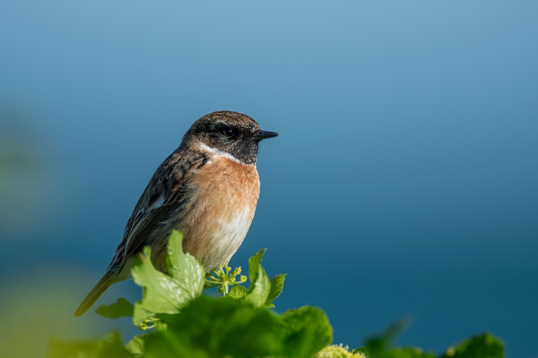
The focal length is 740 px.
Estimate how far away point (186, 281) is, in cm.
16.7
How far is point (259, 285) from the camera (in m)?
0.173
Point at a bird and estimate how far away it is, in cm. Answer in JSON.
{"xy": [194, 199], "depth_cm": 30.3}
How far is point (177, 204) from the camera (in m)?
0.307
